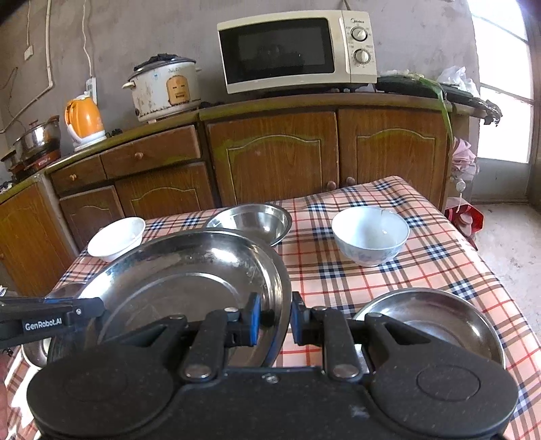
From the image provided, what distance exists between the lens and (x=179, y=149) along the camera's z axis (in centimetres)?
67.3

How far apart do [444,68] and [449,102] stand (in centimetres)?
62.4

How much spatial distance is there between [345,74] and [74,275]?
2.932ft

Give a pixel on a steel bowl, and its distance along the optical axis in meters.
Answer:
[254, 222], 0.499 meters

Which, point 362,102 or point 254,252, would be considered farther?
point 362,102

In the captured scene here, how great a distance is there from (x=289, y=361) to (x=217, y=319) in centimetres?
22.2

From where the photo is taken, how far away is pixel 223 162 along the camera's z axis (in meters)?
0.709

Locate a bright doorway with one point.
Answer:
(503,101)

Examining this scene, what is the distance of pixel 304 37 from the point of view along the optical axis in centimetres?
55.5

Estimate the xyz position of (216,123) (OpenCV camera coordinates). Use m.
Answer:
(-0.152, -0.320, 0.647)

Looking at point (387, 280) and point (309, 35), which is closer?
point (387, 280)

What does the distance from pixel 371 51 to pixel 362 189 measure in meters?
0.431

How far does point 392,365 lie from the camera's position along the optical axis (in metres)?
0.055

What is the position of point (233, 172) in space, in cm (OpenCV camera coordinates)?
(-11.2, -19.2, 72.4)

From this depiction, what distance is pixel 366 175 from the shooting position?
0.698m

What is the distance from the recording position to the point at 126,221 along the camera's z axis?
537mm

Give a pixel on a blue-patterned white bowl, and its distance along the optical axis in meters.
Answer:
[370, 235], 0.423 meters

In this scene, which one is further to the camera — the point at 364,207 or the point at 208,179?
the point at 208,179

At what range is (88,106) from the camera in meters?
0.740

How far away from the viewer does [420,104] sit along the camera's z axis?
553mm
